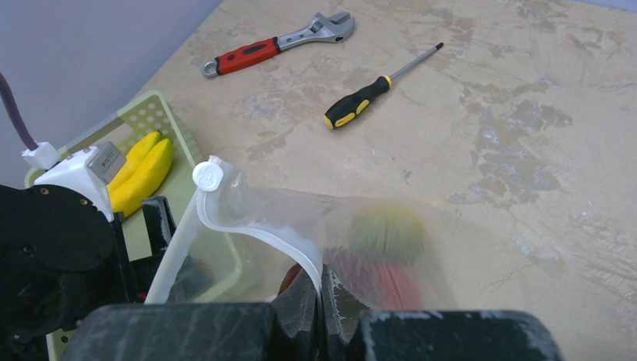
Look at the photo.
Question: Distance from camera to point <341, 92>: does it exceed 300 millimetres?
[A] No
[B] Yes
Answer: B

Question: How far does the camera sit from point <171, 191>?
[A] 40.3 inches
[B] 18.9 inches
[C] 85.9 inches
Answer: B

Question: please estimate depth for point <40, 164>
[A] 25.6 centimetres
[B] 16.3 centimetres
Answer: A

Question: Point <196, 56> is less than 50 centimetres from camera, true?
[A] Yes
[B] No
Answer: B

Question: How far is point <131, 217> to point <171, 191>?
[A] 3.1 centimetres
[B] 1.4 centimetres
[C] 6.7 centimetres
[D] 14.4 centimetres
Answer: C

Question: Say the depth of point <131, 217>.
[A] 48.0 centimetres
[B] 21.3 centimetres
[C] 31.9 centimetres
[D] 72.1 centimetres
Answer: A

